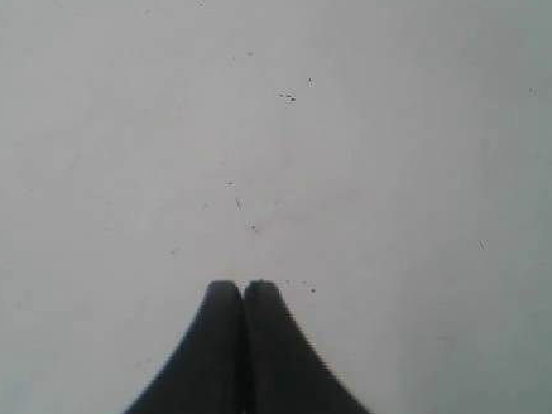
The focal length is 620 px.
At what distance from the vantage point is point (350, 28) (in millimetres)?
331

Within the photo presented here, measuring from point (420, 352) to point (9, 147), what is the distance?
0.23m

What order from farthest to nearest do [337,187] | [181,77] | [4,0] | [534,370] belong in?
[4,0]
[181,77]
[337,187]
[534,370]

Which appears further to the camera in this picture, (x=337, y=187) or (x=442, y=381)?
(x=337, y=187)

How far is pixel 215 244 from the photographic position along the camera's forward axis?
0.913 feet

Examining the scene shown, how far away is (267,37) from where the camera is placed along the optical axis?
13.41 inches

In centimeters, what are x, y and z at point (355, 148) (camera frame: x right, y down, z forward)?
(3.7, -2.8, 29.4)

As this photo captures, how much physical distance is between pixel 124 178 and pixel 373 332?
0.464ft

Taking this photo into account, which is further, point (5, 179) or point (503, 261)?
point (5, 179)

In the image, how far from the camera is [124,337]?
26.2cm

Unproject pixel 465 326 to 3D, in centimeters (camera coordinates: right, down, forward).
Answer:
(7.2, 4.5, 24.9)

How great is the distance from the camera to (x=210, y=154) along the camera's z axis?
0.30m

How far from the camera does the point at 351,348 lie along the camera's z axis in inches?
9.80

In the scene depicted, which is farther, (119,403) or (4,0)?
(4,0)

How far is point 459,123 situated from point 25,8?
29.1 cm

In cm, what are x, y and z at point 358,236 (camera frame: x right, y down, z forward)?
(3.5, 1.3, 27.1)

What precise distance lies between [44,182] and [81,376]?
10.9cm

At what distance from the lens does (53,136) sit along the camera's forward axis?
330 mm

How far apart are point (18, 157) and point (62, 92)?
0.05m

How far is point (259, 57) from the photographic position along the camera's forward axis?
1.095ft

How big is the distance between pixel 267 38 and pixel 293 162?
0.09m

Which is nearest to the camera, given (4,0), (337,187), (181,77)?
(337,187)

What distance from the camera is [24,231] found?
298mm
